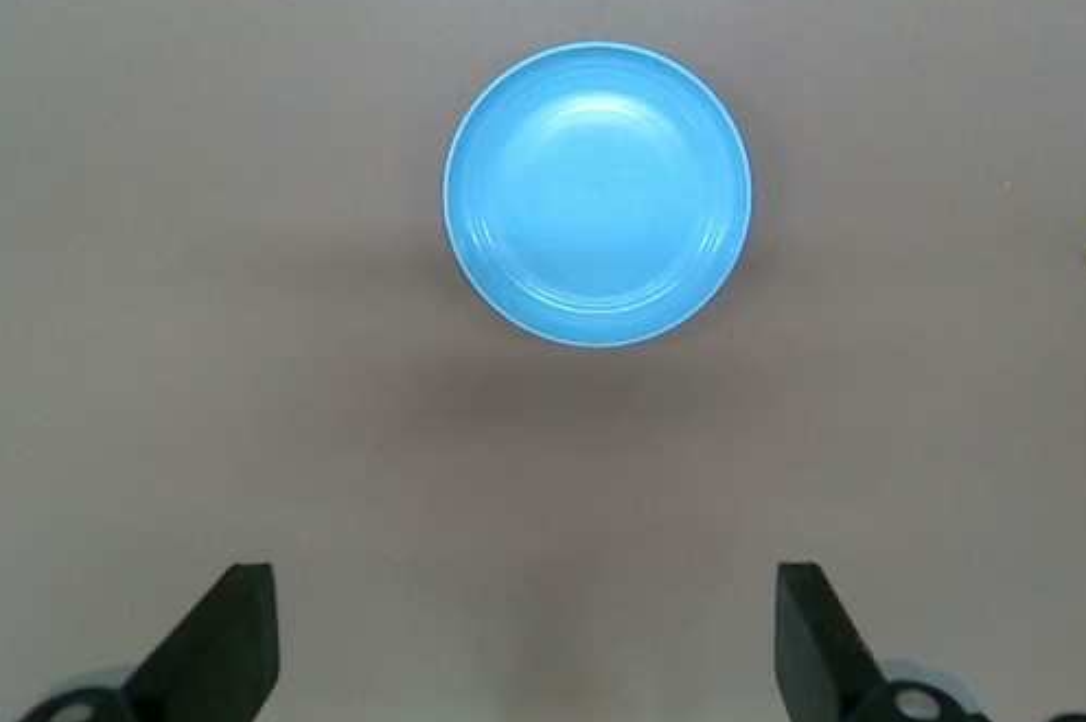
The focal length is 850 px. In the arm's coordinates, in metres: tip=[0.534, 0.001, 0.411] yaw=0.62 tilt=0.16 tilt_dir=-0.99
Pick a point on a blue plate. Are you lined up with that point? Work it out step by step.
Blue plate: pixel (598, 173)
Going straight down, the gripper lands at: (569, 201)
Offset right in the image ≈ 0.019 m
Offset up in the image ≈ 0.018 m
Image right, in the arm's axes = (cos(yaw), sin(yaw)) = (cos(0.62), sin(0.62)) = (0.814, 0.581)
Image up, in the arm's axes = (-sin(yaw), cos(yaw)) = (-0.581, 0.814)
Move = offset right × image right + offset up × image up = 0.019 × (0.814, 0.581) + 0.018 × (-0.581, 0.814) = (0.005, 0.026) m
Target = tip + move = (0.534, 0.001) + (0.005, 0.026) = (0.539, 0.027) m
Length of the move = √(0.005² + 0.026²) = 0.026 m
Lined up (within 0.02 m)? 0.026 ≥ 0.02, so no
